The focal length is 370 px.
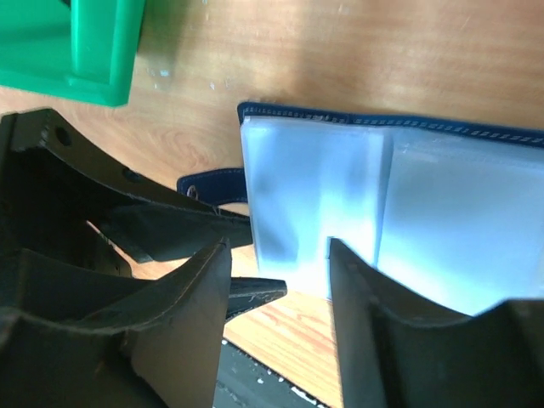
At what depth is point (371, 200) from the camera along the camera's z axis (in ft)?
0.50

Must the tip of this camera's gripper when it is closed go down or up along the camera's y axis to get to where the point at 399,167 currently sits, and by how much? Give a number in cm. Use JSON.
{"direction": "up", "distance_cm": 3.1}

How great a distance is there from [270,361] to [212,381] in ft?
0.61

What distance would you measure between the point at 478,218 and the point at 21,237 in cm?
15.6

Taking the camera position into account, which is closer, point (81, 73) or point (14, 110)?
point (81, 73)

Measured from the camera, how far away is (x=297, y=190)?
0.17 m

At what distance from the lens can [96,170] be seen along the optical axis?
14.3 cm

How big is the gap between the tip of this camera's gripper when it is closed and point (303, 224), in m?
0.03

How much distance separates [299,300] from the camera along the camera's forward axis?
227 mm

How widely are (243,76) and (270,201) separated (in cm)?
6.3

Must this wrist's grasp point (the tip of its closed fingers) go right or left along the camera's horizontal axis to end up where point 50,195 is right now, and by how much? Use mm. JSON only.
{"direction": "left", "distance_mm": 82}

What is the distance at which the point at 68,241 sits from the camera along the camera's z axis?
146mm

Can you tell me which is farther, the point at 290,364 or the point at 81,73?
the point at 290,364

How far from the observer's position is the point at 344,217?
162 mm

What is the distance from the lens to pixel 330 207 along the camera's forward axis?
0.16 metres

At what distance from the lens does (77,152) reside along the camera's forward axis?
13.8 centimetres

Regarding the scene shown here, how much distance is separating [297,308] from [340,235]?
8.4 cm

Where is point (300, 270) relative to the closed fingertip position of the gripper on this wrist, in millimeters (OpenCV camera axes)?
(18, 18, 42)

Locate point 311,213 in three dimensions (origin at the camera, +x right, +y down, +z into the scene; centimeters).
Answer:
(1.8, 0.5, 16.9)

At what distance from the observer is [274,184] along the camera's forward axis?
0.550ft

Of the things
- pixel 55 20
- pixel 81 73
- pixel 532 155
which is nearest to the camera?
pixel 532 155

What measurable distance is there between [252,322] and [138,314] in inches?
8.37

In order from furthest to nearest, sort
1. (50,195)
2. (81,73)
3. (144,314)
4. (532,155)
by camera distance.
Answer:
(81,73)
(50,195)
(532,155)
(144,314)

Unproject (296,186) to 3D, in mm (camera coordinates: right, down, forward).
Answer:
(11, -8, 165)

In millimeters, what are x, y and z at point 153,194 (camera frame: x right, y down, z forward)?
(-52, -4, 161)

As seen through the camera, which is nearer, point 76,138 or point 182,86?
point 76,138

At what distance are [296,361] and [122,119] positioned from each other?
213 mm
